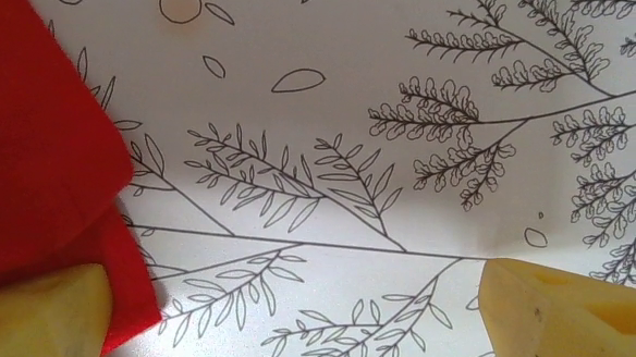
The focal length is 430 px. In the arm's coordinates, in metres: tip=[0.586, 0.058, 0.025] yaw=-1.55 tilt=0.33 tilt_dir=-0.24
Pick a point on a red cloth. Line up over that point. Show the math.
Red cloth: at (34, 163)
Going straight down, the gripper lands at: (293, 270)
Error right in the picture ≈ -0.053 m
Error up in the picture ≈ 0.028 m
Picture right, in the arm's axes = (cos(yaw), sin(yaw)) = (cos(-1.55), sin(-1.55)) = (0.021, -1.000)
Picture up, in the arm's axes = (-sin(yaw), cos(yaw)) = (1.000, 0.021)
Move = error right · picture right + error up · picture up = -0.053 · (0.021, -1.000) + 0.028 · (1.000, 0.021) = (0.027, 0.054) m
New position = tip + move = (0.586, 0.058) + (0.027, 0.054) = (0.613, 0.112) m
Distance to move = √(0.027² + 0.054²) = 0.060 m
Lined up before the move (within 0.02 m)? 0.060 ≥ 0.02, so no
